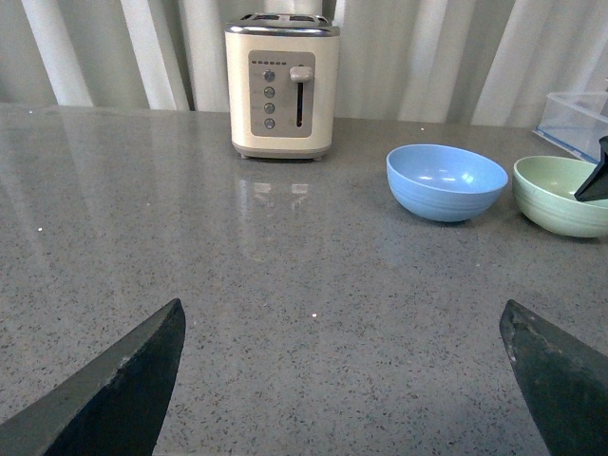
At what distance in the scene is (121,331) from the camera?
28.4cm

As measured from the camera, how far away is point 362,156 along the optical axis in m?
0.60

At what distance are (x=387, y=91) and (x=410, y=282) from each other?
21.39 inches

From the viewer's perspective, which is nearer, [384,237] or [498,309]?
[498,309]

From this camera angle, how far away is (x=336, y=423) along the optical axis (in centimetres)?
22.9

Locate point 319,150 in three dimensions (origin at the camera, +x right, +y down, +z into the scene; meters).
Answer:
(0.023, -0.121, 0.552)

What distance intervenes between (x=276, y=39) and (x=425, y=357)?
1.315ft

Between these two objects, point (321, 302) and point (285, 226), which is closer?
point (321, 302)

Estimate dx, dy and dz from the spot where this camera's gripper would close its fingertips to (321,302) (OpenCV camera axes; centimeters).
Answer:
(0.6, 3.6, 21.7)

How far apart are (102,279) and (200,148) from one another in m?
0.33

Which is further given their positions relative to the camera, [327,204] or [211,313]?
[327,204]

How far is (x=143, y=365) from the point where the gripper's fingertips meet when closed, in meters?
0.05

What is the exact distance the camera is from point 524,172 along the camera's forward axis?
0.46m

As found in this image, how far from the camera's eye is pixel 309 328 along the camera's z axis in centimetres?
29.3

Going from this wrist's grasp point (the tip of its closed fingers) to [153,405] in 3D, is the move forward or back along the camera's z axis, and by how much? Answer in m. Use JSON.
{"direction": "back", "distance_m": 0.019}

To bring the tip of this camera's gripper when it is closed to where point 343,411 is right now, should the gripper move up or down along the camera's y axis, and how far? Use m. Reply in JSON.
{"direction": "down", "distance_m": 0.090}

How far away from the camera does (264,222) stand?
16.60 inches

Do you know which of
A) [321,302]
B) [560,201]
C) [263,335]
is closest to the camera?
[263,335]

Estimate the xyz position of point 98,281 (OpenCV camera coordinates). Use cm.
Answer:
(-17.9, 4.2, 32.9)

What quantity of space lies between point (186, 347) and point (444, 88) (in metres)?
0.70

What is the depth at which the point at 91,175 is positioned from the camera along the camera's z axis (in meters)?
0.51

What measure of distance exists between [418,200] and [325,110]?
0.20m

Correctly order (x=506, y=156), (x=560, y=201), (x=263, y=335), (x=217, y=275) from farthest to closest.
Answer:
1. (x=506, y=156)
2. (x=560, y=201)
3. (x=217, y=275)
4. (x=263, y=335)

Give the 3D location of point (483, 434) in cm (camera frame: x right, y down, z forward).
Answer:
(10.8, 12.1, 22.6)

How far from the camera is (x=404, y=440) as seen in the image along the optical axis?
8.72 inches

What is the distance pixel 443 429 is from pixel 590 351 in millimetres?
178

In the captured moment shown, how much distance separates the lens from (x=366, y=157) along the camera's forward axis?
598mm
